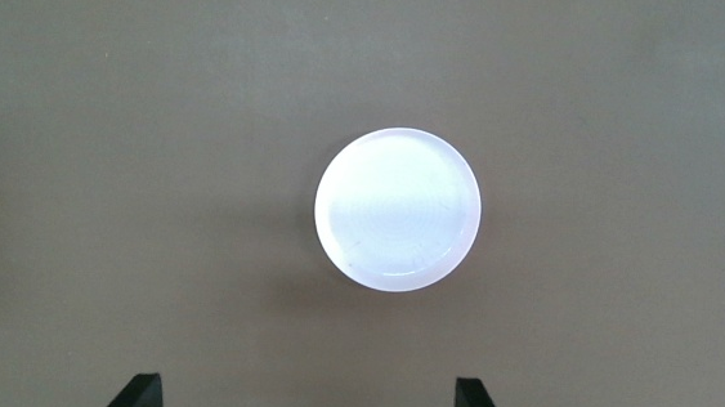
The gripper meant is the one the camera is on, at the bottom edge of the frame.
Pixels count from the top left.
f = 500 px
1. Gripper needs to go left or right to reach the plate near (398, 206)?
right
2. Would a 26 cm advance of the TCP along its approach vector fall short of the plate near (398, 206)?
yes
